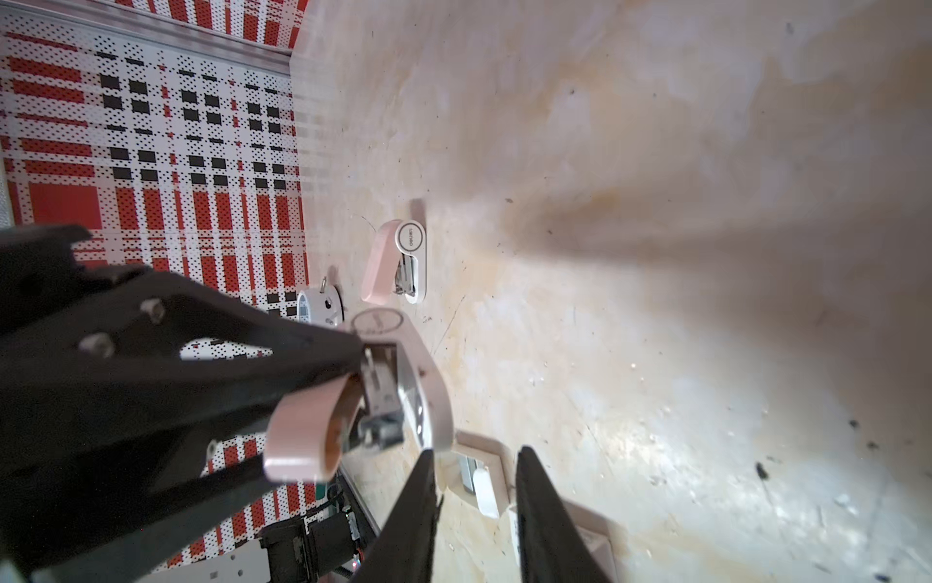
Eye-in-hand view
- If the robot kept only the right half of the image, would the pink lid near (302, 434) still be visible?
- No
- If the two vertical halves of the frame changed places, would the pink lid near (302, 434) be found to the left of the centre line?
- No
